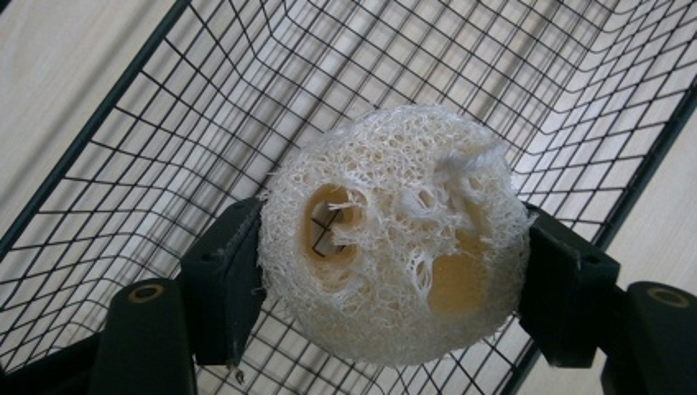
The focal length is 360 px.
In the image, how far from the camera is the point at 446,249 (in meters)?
0.07

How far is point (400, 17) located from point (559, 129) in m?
0.10

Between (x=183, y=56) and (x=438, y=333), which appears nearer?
(x=438, y=333)

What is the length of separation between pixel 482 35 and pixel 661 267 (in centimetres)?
16.0

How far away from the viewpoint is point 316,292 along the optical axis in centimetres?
6.9

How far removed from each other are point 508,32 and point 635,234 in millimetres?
130

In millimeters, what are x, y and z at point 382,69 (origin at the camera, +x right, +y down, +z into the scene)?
(17, -66, 184)

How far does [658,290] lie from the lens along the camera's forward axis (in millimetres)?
64

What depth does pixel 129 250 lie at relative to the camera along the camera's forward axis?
175mm

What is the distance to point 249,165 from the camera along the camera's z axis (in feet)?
0.59

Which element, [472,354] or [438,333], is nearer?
[438,333]

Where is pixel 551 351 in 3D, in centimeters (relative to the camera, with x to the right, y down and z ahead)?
(4.2, 3.2, 7.3)

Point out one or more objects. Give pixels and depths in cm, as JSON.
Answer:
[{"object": "loofah", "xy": [393, 236], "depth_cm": 6.6}]

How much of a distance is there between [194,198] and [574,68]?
0.690 feet

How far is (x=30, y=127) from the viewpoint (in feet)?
0.57

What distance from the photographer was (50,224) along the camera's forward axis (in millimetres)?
173

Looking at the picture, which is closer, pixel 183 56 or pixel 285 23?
pixel 183 56

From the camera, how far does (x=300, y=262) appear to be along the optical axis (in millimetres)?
69
